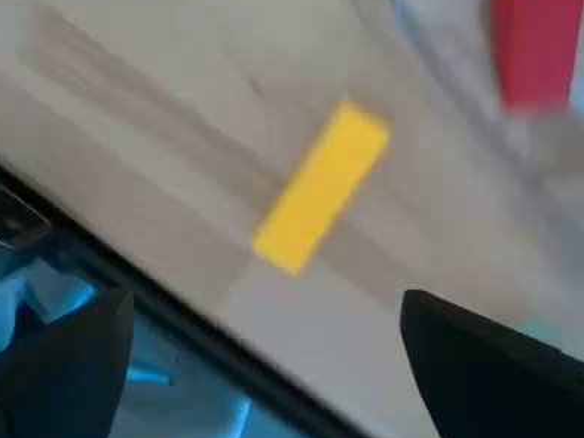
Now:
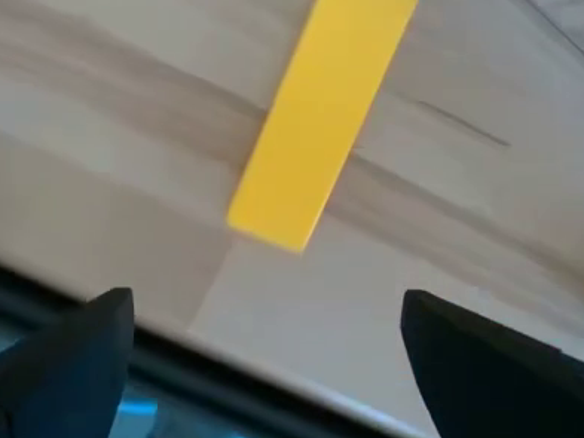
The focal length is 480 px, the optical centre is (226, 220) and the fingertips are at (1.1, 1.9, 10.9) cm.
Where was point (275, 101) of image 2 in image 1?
[292, 179]
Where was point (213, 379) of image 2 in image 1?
[226, 348]
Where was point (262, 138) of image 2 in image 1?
[279, 198]
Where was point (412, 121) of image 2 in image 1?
[382, 205]
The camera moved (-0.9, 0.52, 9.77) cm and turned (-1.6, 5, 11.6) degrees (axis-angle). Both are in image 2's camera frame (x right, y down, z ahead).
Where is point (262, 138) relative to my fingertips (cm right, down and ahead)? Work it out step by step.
Match in image 1: (279, 198)
Lens distortion: small
Corrected for the turn = (279, 198) rotated by (1.6, -5, -11.6) degrees = (230, 179)
Shift in y = 179 − 138 = 41 px
Pixels from centre = 179 − 220 = -41 px
Depth = (focal length × move down − pixels from centre × move ahead) / shift = (480 × 0.52 − (-41) × 9.77) / 41 = (249.6 − (-400.57)) / 41 = 650.17 / 41 = 15.9 cm
Right of the camera = (x − centre x) × depth / focal length = (262 − 226) × 15.9 / 480 = 1.2 cm
Down from the camera = (y − centre y) × depth / focal length = (138 − 220) × 15.9 / 480 = -2.7 cm
Offset = (right, down, depth) − fingertips = (1.2, -2.7, 15.9) − (1.1, 1.9, 10.9) = (0.1, -4.6, 5.0) cm
Between the fingers? no
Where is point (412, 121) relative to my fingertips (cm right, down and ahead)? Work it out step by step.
Match in image 1: (382, 205)
Lens distortion: small
Corrected for the turn = (382, 205) rotated by (1.6, -5, -11.6) degrees = (330, 166)
Shift in x = 330 − 412 = -82 px
Pixels from centre = 330 − 226 = 104 px
Depth = (focal length × move right − pixels from centre × move ahead) / shift = (480 × (-0.9) − 104 × 9.77) / (-82) = (-432 − 1016.08) / (-82) = -1448.08 / (-82) = 17.7 cm
Right of the camera = (x − centre x) × depth / focal length = (412 − 226) × 17.7 / 480 = 6.9 cm
Down from the camera = (y − centre y) × depth / focal length = (121 − 220) × 17.7 / 480 = -3.7 cm
Offset = (right, down, depth) − fingertips = (6.9, -3.7, 17.7) − (1.1, 1.9, 10.9) = (5.8, -5.6, 6.8) cm
Between the fingers? no
